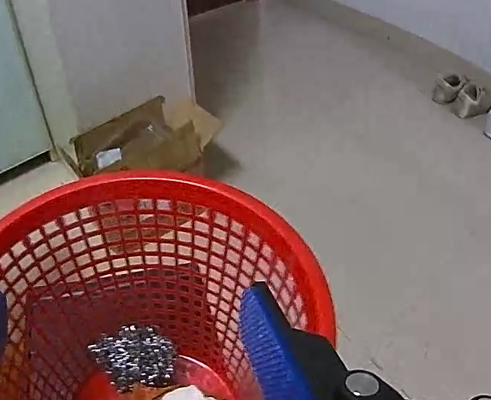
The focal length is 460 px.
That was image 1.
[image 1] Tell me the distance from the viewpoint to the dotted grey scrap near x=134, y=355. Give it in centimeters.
33.0 cm
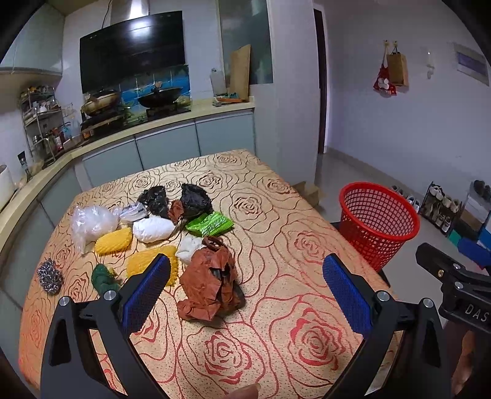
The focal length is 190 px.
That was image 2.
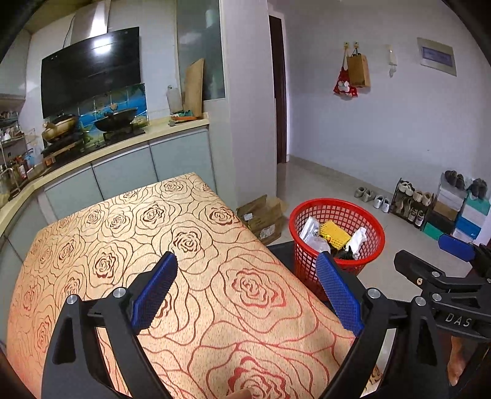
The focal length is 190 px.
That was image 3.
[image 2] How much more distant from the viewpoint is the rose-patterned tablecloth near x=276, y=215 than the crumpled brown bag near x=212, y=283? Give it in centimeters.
16.6 cm
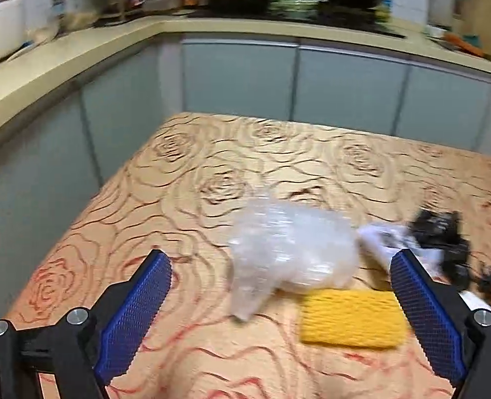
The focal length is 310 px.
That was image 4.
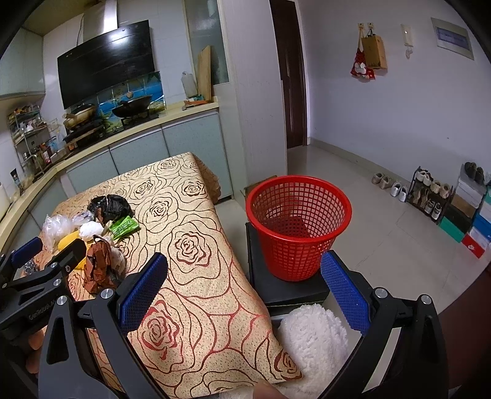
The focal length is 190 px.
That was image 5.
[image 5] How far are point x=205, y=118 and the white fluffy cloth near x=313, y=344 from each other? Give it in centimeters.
122.2 cm
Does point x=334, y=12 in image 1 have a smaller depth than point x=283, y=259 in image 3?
No
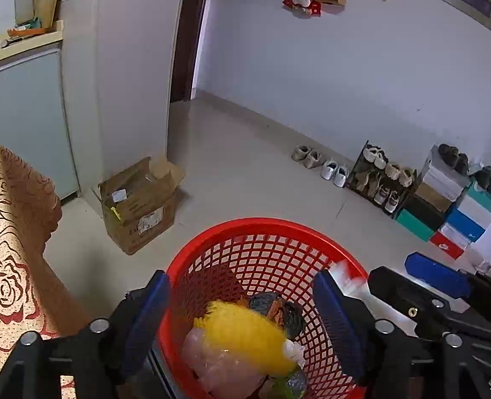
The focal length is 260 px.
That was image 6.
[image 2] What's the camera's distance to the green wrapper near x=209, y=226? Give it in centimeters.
28.2 cm
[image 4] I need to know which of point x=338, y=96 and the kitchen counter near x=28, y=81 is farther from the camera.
Point x=338, y=96
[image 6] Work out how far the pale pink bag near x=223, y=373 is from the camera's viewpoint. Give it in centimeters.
18.5 cm
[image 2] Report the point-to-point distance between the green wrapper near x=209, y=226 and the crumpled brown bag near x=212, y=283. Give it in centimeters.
12.7 cm
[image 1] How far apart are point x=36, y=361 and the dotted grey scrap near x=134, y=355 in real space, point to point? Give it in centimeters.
7.7 cm
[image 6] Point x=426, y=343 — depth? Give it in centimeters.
6.4 cm
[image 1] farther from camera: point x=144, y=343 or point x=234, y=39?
Point x=234, y=39
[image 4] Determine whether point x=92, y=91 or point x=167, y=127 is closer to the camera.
Point x=167, y=127
